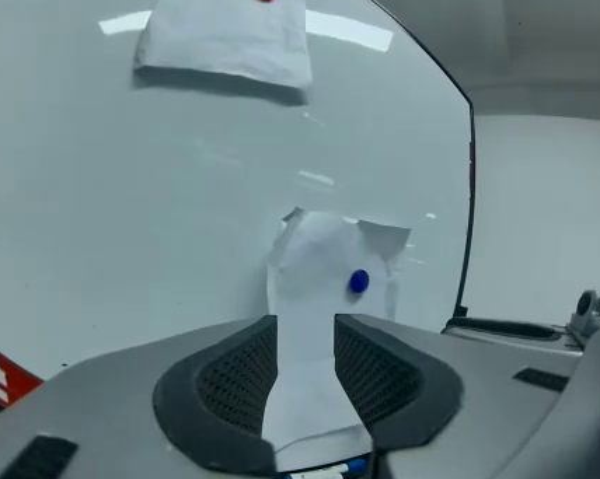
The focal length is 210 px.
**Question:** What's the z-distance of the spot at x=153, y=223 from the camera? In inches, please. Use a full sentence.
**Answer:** Looking through the camera, the spot at x=153, y=223 is about 6.8 inches away.

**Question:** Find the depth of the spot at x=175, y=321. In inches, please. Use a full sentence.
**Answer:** The distance from the camera to the spot at x=175, y=321 is 7.2 inches.

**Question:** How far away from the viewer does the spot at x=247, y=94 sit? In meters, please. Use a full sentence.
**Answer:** The spot at x=247, y=94 is at a depth of 0.200 meters.

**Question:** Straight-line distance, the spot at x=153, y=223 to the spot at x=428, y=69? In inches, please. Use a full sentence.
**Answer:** Measured point to point, the spot at x=153, y=223 and the spot at x=428, y=69 are 23.9 inches apart.

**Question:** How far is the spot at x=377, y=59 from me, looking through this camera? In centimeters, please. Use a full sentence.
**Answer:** The estimated depth of the spot at x=377, y=59 from the camera is 28.1 centimeters.

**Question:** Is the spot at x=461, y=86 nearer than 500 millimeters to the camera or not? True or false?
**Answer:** false

